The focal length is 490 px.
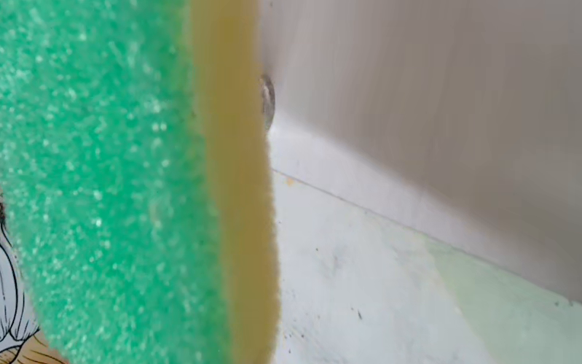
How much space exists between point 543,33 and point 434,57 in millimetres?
27

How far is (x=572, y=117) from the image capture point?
0.119 metres

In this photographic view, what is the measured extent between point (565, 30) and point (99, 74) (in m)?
0.103

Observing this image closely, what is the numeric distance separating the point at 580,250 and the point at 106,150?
99mm

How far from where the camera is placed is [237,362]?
8.5 centimetres

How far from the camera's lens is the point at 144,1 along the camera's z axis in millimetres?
64

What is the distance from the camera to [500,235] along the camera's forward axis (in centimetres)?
12.8

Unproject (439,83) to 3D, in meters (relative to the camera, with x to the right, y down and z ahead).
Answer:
(0.039, -0.026, 0.142)

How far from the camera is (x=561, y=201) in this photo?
0.391 ft

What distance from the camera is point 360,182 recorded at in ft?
0.525

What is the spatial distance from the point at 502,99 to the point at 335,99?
2.17 inches

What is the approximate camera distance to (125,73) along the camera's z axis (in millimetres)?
71

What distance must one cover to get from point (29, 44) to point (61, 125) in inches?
0.61

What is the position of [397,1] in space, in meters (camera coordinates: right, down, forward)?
(0.031, -0.052, 0.154)

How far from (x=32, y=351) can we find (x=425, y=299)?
0.405m

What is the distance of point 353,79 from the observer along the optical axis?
0.165 metres

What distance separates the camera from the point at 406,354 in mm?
222

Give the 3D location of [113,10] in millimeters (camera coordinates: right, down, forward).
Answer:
(-27, -24, 67)
